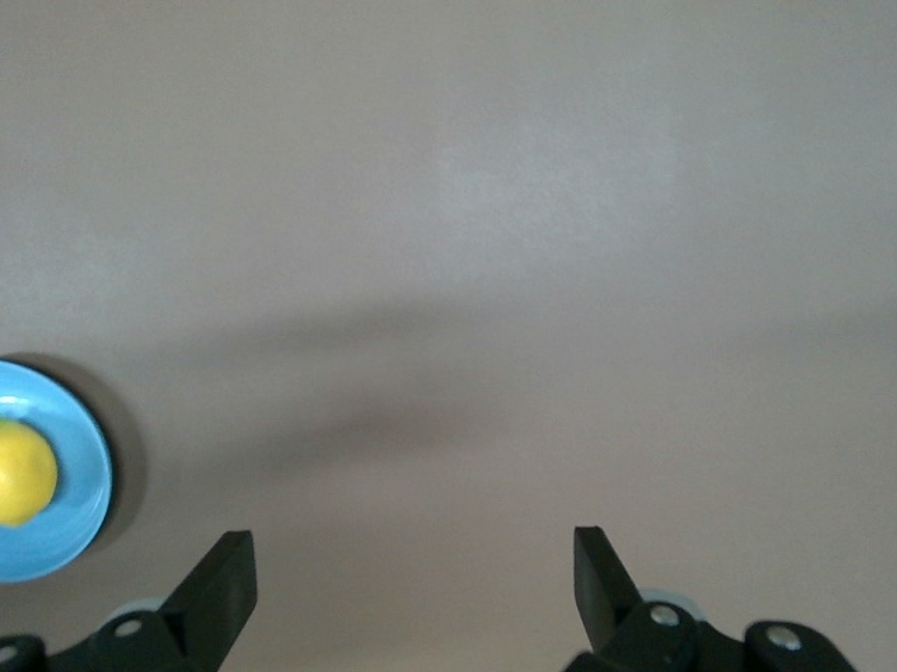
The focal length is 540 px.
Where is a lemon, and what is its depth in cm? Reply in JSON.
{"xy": [24, 478], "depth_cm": 43.5}
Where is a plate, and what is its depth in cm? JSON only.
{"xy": [84, 483], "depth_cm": 47.7}
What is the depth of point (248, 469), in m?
0.485
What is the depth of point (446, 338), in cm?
46.5
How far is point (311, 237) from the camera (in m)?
0.452
